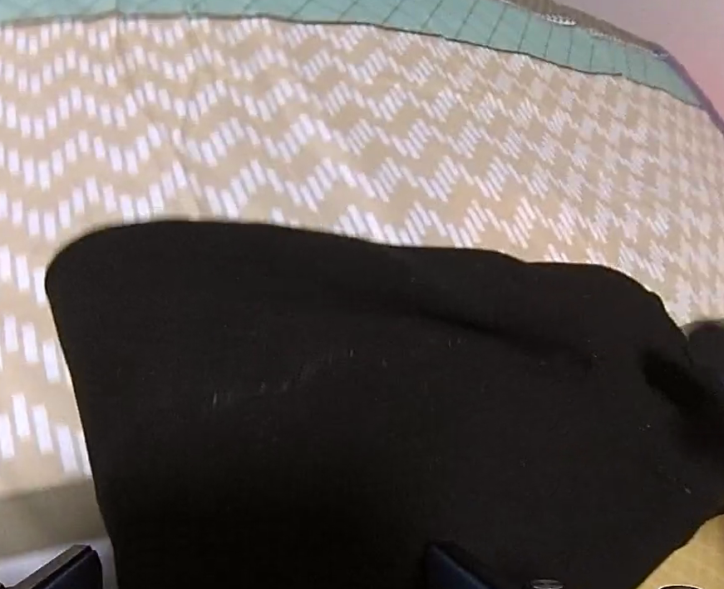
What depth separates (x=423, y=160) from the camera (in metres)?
0.321

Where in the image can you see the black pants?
(367,421)

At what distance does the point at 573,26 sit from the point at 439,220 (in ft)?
1.297

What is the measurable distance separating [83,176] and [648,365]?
0.261m

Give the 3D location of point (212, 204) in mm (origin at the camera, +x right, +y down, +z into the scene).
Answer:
(-62, -39, 253)

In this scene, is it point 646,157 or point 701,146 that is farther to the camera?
point 701,146

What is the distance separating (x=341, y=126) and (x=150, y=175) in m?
0.106

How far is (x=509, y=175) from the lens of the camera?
34.5cm

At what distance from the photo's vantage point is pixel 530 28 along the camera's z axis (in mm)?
490

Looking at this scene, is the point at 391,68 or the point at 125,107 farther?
the point at 391,68

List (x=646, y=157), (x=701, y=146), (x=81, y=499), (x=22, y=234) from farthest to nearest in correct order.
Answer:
(x=701, y=146)
(x=646, y=157)
(x=22, y=234)
(x=81, y=499)

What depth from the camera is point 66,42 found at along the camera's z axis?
27.7 cm

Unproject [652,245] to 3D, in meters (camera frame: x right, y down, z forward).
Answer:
(0.189, -0.037, 0.370)

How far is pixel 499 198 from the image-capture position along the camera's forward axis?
0.328 metres

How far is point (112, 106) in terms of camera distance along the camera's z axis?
26.3cm

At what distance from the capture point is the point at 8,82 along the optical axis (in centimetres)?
24.6

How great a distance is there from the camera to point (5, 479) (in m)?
0.157

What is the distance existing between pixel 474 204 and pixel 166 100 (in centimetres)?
16.1
